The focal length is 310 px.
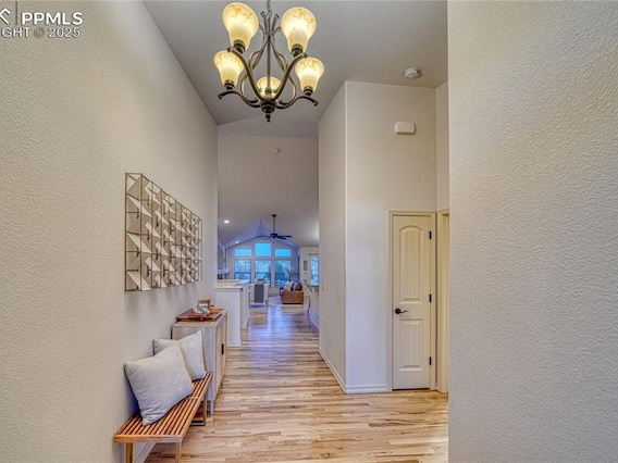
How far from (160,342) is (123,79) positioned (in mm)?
1951

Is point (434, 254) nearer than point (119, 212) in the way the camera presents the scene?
No

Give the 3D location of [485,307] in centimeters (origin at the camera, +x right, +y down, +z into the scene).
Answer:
(67, 29, 121)

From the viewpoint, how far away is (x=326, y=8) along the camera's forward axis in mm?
2506

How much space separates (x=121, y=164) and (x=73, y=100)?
53 cm

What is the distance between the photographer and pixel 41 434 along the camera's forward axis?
1267mm

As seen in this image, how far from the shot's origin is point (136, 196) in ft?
6.88

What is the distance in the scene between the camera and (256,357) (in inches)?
187

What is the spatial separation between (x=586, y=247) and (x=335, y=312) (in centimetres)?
334

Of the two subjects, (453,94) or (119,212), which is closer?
(453,94)

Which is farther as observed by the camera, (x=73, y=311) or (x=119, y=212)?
(x=119, y=212)

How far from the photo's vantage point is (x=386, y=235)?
3.66 meters

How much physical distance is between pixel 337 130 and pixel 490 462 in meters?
3.52

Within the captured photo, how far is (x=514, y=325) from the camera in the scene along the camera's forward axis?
1.08 metres

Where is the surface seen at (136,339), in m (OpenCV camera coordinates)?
(-1.24, 0.78, 2.15)

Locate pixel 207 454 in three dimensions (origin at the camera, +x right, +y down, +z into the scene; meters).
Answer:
(-0.79, 1.73, 2.34)

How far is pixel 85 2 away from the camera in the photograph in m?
1.61

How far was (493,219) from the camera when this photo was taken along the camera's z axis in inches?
46.7

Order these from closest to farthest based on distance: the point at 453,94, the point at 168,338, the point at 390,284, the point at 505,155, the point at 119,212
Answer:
the point at 505,155
the point at 453,94
the point at 119,212
the point at 168,338
the point at 390,284

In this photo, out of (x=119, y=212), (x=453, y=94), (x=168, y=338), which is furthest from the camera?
(x=168, y=338)

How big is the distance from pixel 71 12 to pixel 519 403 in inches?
101

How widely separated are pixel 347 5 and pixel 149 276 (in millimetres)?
2624

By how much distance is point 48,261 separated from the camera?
4.33ft
